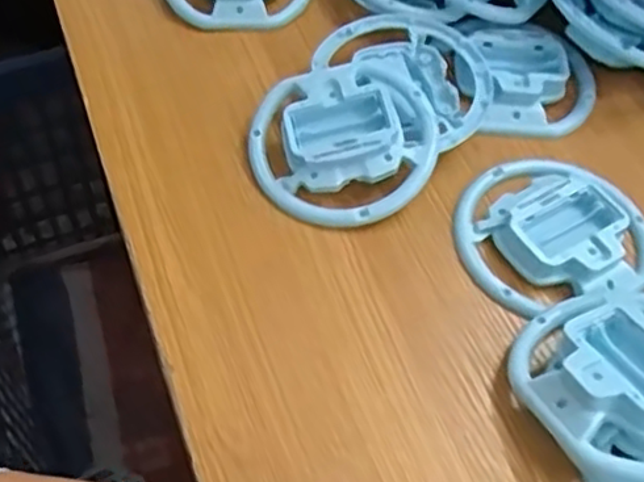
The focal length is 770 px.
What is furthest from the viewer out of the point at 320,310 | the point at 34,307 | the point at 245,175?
the point at 34,307

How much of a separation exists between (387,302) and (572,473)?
0.380 feet

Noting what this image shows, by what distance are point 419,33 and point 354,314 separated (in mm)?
194

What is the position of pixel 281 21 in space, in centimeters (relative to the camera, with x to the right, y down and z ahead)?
(-2.8, -14.8, 51.8)

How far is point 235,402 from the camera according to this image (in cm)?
36.8

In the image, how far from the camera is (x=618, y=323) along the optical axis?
14.93 inches

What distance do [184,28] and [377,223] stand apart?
196 millimetres

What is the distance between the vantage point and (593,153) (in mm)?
487

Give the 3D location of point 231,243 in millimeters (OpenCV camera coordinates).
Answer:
(-50, 1, 417)

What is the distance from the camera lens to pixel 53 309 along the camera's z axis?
1.109 metres

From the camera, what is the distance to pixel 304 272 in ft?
1.335

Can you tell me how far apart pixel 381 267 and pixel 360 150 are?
0.212 feet

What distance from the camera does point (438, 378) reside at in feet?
1.278

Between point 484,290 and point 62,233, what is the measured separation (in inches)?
35.45

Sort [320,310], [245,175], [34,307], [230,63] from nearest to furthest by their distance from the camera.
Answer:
[320,310], [245,175], [230,63], [34,307]

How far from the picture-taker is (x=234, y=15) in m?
0.505

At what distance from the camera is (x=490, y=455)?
375mm

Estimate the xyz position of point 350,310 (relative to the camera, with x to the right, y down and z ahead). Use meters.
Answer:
(0.013, 0.036, 0.399)

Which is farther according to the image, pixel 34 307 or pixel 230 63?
pixel 34 307

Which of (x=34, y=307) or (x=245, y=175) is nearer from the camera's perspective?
(x=245, y=175)

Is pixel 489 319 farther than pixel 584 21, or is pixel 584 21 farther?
pixel 584 21

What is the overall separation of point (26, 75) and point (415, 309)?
65.6 cm

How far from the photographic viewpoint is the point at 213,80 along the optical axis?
0.483m
